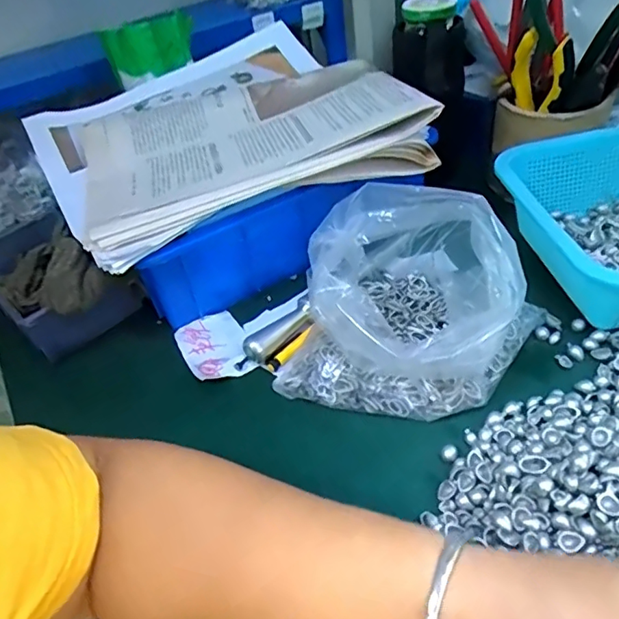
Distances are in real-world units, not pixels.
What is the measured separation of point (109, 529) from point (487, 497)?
0.20 metres

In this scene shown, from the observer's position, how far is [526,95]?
0.47 m

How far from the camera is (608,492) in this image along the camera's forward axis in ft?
0.92

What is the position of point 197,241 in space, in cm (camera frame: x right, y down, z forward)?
(-8.5, -5.2, 41.3)

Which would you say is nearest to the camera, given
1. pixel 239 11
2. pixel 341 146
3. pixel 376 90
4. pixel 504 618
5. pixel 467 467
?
pixel 504 618

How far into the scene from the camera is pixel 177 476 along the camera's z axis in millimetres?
265

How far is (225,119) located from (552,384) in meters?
0.35

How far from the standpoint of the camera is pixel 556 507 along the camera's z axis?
0.28m

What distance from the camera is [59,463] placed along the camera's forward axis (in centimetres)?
24.3

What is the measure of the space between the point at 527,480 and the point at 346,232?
0.21 metres

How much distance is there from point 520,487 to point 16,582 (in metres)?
0.24

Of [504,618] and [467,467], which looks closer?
[504,618]

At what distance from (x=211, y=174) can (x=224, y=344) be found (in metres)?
0.13

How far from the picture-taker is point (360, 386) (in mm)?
377

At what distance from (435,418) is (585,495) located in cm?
10.1

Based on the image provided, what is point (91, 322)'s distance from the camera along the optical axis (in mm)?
446

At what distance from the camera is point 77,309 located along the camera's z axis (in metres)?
0.42

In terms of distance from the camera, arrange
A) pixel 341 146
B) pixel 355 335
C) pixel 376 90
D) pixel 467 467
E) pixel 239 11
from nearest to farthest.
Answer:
pixel 467 467 → pixel 355 335 → pixel 341 146 → pixel 376 90 → pixel 239 11

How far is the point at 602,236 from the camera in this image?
456 millimetres

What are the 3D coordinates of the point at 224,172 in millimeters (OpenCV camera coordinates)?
(-67, -108, 430)

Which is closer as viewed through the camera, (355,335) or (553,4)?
(355,335)

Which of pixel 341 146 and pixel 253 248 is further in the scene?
pixel 253 248

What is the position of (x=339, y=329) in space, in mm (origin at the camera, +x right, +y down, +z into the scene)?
(21, 13, 373)
